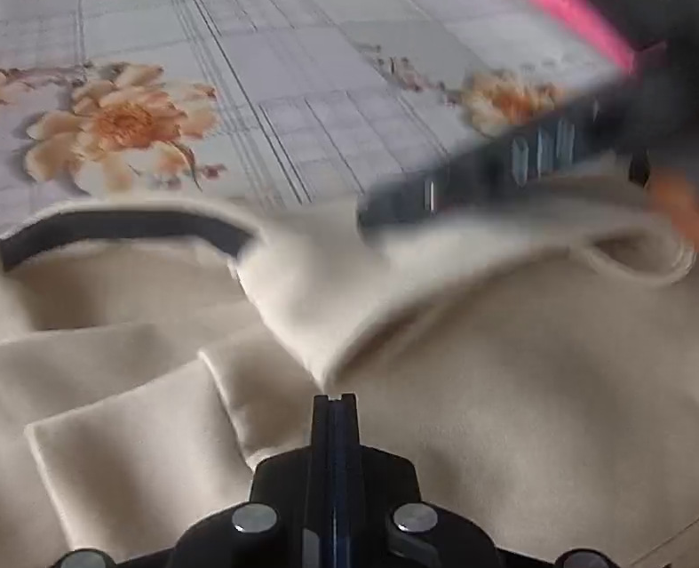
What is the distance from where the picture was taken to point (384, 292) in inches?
7.77

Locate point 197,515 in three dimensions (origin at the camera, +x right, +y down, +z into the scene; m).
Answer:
(-0.045, 0.070, 0.150)

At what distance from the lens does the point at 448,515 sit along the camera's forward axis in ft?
0.26

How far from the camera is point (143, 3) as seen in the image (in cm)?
40.2

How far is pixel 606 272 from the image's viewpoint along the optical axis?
242 millimetres

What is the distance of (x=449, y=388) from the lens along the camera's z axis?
0.20m

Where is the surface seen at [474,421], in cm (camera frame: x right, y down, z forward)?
(4.8, 5.2, 20.0)

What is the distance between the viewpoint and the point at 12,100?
29.4 centimetres

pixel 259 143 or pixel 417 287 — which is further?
pixel 259 143

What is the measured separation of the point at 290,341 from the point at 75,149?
183mm

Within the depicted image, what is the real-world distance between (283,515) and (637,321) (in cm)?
21.2

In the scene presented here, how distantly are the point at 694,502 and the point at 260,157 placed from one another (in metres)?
0.27

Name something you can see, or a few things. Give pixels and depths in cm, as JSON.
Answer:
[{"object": "large beige coat", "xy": [553, 424], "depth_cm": 20.1}, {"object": "bed sheet", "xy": [260, 51], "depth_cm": 36.5}]

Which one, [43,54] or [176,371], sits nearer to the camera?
[176,371]

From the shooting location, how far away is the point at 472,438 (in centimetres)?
19.6

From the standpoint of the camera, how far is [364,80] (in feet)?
1.18

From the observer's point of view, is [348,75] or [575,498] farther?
[348,75]
